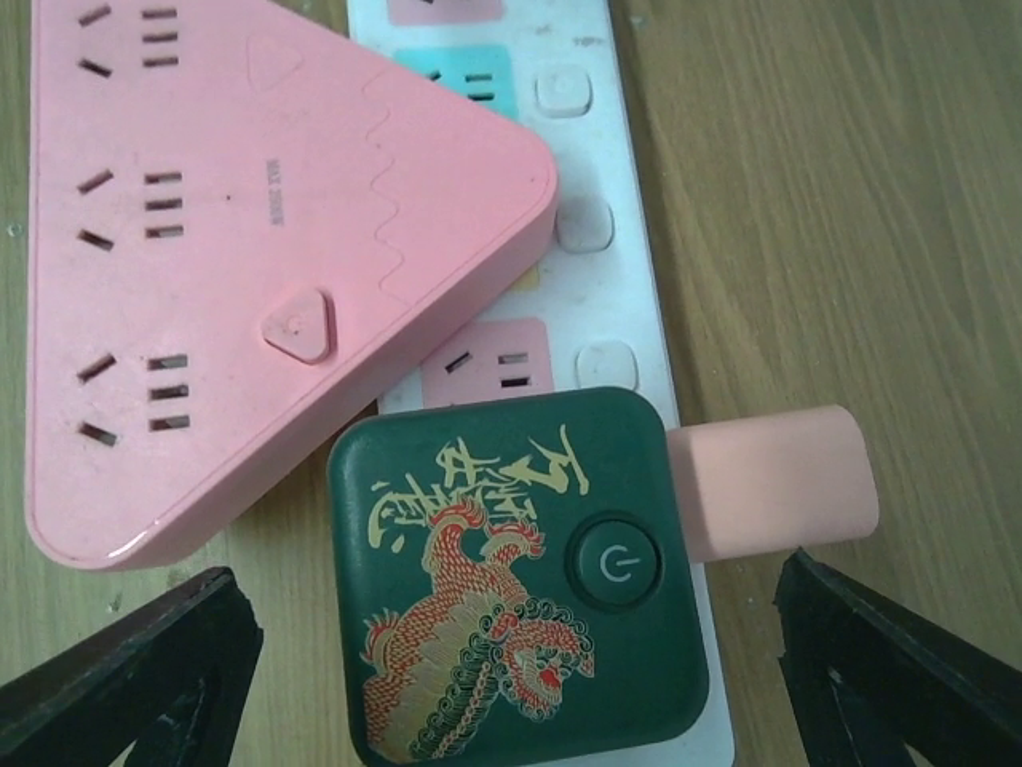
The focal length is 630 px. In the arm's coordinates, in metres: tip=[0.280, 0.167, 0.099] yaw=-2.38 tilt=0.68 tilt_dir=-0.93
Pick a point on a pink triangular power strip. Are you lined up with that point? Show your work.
Pink triangular power strip: pixel (275, 214)
Spot straight below the gripper: (516, 600)
Gap right in the picture: about -0.049 m
Gap up in the picture: about 0.077 m
Picture right, in the arm's axes = (cos(yaw), sin(yaw)) = (cos(-2.38), sin(-2.38)) = (-0.724, -0.690)
Picture up, in the arm's axes = (-sin(yaw), cos(yaw)) = (0.690, -0.724)
Move = gap right * picture right + gap up * picture up = -0.049 * (-0.724, -0.690) + 0.077 * (0.690, -0.724) = (0.089, -0.022) m
Goal = tip + move = (0.280, 0.167) + (0.089, -0.022) = (0.369, 0.145) m
Length of the move = sqrt(0.089^2 + (-0.022)^2) = 0.092 m
Lined up (within 0.02 m)? 0.092 >= 0.02, so no
